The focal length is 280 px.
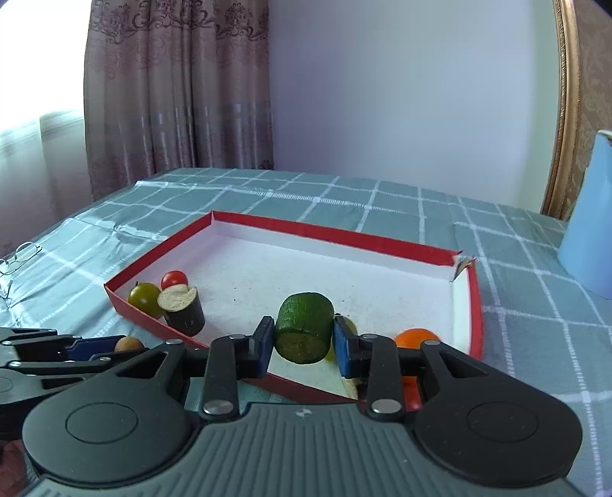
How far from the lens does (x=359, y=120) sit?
3.427 feet

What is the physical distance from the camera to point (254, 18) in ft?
3.239

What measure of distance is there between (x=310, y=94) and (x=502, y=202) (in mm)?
896

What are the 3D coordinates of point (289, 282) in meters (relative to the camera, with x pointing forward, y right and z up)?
(0.287, -0.014, -0.027)

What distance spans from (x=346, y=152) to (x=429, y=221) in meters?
0.813

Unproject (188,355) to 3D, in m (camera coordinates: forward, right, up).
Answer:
(0.083, -0.037, -0.032)

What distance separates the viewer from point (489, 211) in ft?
1.580

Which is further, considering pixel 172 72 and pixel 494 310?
pixel 172 72

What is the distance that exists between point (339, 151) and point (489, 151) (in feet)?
2.037

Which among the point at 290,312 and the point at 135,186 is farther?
the point at 135,186

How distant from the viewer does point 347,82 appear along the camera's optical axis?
0.992 metres

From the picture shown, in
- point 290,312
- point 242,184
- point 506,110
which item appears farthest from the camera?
point 506,110

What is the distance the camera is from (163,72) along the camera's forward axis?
73.8 cm

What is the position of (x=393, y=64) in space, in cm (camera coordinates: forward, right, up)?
(85.6, 33.7, 71.4)

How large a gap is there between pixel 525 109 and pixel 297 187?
2.757 ft

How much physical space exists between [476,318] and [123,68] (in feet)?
3.784

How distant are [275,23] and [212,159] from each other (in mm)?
740

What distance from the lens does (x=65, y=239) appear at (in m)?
0.384

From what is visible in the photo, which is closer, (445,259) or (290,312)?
(290,312)

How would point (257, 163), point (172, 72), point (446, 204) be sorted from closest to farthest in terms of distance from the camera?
point (446, 204) < point (172, 72) < point (257, 163)

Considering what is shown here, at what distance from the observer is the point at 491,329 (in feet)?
0.728

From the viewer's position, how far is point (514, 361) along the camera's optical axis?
186 mm

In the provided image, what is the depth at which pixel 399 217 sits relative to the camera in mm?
434
